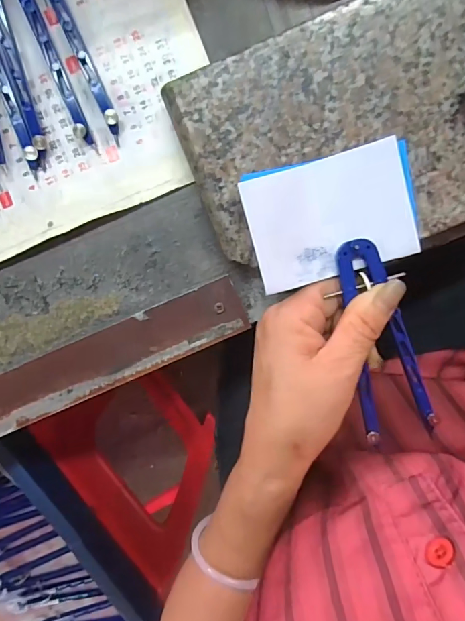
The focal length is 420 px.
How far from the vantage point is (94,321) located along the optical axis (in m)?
0.27

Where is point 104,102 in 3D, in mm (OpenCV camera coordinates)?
(-76, -123, 249)

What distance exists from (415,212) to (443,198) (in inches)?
0.71

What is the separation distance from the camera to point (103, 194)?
25.7cm

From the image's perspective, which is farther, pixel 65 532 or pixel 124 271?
pixel 65 532

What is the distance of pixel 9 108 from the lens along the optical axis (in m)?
0.25

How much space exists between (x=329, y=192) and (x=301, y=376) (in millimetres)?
104

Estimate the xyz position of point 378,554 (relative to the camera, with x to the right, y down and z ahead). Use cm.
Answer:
(6.7, 11.3, 19.5)

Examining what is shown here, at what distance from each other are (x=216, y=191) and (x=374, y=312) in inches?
4.30

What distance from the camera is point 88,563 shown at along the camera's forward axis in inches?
16.32

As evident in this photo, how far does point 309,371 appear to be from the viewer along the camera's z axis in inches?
8.61

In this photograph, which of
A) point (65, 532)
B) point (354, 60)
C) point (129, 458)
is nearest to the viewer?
point (354, 60)

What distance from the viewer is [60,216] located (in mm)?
256

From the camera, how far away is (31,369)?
27.5 centimetres

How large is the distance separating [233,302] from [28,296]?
130 millimetres

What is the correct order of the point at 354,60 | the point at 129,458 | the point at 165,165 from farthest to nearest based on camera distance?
the point at 129,458 > the point at 165,165 > the point at 354,60

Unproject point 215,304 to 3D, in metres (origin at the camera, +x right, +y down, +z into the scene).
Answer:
(-0.011, -0.004, 0.266)

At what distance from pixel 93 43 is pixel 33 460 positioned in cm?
36.9

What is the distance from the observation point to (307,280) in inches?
9.43

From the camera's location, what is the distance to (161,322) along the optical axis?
27.1 centimetres

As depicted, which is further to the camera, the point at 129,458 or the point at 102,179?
the point at 129,458

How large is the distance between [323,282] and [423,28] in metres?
0.14
